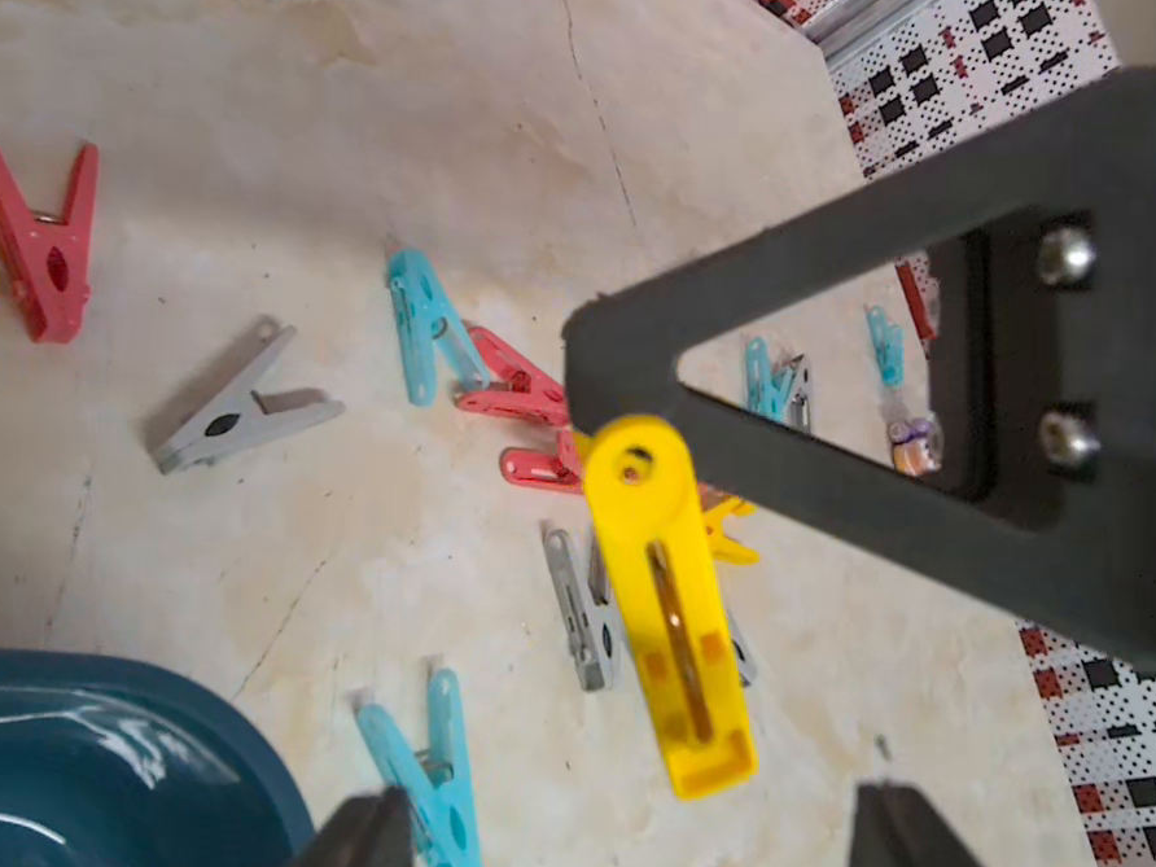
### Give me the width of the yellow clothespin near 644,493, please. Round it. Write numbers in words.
One centimetre.

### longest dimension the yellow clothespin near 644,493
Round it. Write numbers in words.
Five centimetres.

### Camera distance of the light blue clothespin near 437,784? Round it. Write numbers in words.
Twenty-five centimetres.

